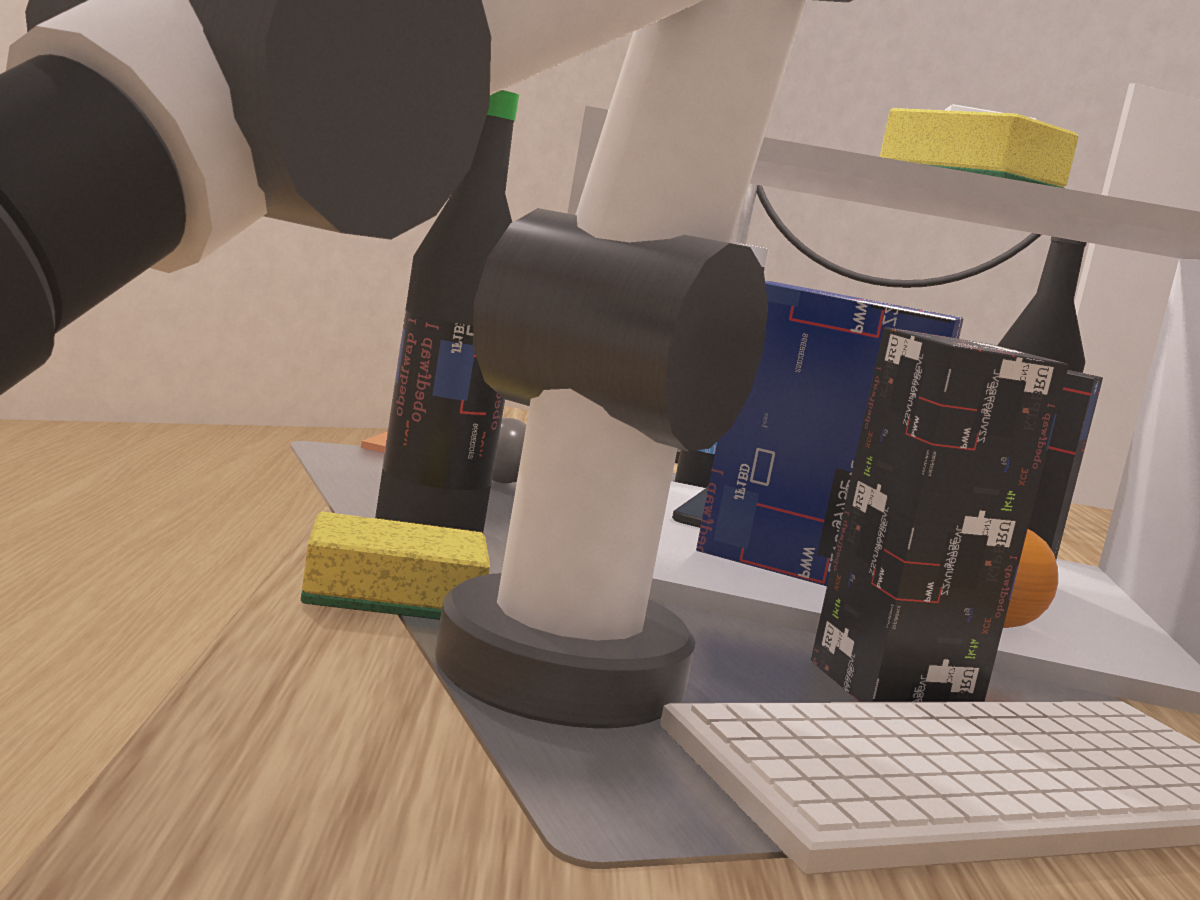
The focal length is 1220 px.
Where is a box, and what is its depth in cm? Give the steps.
Location: (935, 517)
Edges: (845, 505), (1023, 544)
Span in pixels = √((1023 − 845)² + (544 − 505)²) = 182 px
True span ≈ 9.8 cm
Depth = focal length × true span / span in pixels = 1220 × 9.8 / 182 = 65.7 cm
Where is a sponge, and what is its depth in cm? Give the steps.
Location: (388, 564)
Edges: (306, 556), (470, 578)
Span in pixels = √((470 − 306)² + (578 − 556)²) = 165 px
True span ≈ 9.0 cm
Depth = focal length × true span / span in pixels = 1220 × 9.0 / 165 = 66.5 cm
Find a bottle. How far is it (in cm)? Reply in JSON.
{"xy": [441, 355], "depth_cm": 79.3}
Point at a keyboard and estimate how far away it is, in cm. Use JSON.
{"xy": [946, 779], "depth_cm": 54.5}
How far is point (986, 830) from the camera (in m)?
0.508
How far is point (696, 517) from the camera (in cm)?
94.0
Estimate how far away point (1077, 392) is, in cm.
90.3
